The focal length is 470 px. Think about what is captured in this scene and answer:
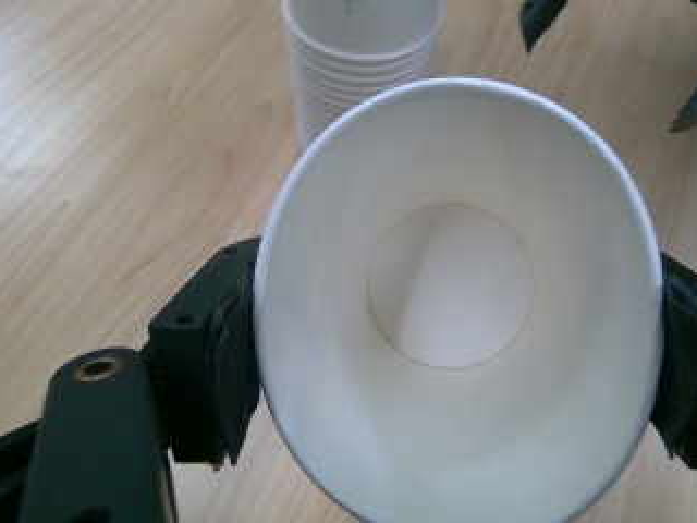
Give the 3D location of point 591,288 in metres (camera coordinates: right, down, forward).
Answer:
(0.050, 0.006, 0.093)

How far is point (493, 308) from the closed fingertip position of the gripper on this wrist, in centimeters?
2.6

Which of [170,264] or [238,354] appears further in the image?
[170,264]

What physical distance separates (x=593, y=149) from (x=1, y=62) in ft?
1.257

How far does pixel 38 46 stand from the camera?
0.334 meters

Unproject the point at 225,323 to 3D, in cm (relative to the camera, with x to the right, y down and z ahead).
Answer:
(-1.9, 1.0, 7.5)

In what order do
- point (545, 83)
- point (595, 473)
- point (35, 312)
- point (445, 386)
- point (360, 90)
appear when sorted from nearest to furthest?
1. point (595, 473)
2. point (445, 386)
3. point (360, 90)
4. point (35, 312)
5. point (545, 83)

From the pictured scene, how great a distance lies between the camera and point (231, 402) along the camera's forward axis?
0.255ft

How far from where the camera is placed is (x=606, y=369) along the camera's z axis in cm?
8.6

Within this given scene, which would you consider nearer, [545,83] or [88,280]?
[88,280]

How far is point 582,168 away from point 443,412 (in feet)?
0.197

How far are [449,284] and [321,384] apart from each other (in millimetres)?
51

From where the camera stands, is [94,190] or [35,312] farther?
[94,190]

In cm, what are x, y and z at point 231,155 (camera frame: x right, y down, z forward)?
(-7.0, -6.4, 29.5)

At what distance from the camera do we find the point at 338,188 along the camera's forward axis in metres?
0.096

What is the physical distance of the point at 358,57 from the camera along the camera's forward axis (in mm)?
200

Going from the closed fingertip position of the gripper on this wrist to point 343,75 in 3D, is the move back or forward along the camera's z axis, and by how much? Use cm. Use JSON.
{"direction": "forward", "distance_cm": 9.7}

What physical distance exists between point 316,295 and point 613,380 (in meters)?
0.061

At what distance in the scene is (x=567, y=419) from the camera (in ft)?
0.288

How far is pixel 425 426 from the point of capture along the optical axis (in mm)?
101

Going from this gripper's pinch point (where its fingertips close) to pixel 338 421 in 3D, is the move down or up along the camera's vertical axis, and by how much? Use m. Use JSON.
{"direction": "down", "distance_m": 0.024}

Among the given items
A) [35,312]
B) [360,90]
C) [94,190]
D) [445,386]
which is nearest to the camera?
[445,386]

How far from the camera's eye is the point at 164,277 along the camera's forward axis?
10.23 inches

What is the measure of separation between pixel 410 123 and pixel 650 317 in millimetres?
57

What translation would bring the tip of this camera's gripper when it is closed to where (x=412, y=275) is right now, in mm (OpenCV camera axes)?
(0, -4, 20)

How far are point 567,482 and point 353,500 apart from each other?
3.7 centimetres

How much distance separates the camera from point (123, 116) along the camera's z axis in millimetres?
308
